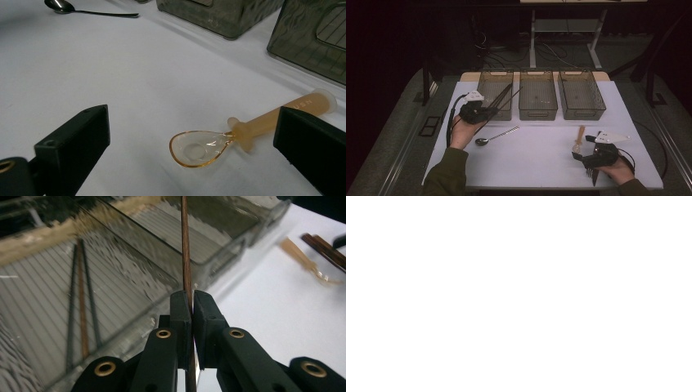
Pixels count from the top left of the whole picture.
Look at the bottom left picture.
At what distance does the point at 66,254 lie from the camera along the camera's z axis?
11.43 inches

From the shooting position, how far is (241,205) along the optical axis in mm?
312

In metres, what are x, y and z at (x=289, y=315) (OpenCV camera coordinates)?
(0.173, 0.031, 0.262)

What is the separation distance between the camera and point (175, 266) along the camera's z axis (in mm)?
226

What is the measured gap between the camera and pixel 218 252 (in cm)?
21.1

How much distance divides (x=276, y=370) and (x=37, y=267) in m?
0.33

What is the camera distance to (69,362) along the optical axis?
19.3cm

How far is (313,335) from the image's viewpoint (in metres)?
0.24

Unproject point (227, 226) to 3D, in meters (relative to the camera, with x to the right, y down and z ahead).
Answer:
(0.099, -0.123, 0.321)

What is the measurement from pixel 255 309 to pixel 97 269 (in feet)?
0.82

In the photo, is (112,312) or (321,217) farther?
(321,217)

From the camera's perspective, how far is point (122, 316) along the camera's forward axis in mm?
232

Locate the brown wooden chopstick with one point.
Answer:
(185, 245)

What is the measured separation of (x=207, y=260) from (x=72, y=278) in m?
0.20

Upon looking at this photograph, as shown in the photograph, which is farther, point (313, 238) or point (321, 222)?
point (321, 222)

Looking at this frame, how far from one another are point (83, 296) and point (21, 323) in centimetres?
7.5

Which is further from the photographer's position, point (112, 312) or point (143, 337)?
point (112, 312)

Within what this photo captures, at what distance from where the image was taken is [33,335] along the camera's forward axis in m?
0.21
